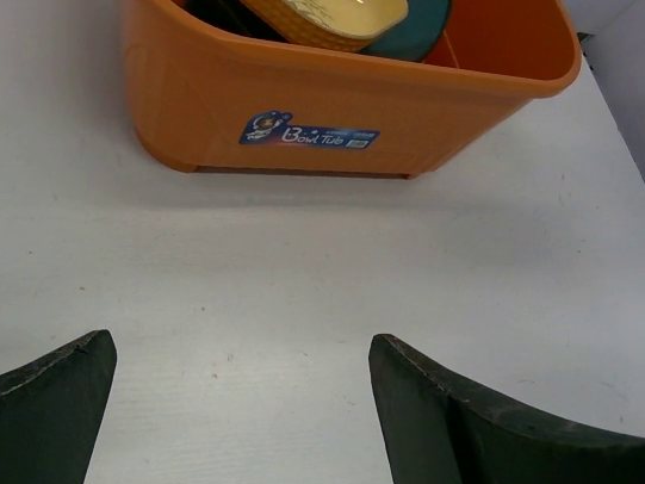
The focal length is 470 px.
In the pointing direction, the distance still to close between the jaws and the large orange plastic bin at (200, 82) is 0.21 m.
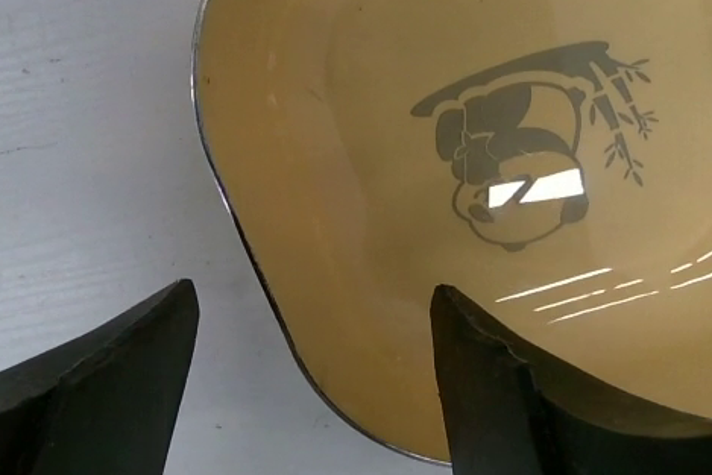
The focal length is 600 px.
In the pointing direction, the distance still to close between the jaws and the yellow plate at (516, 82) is 0.04 m.
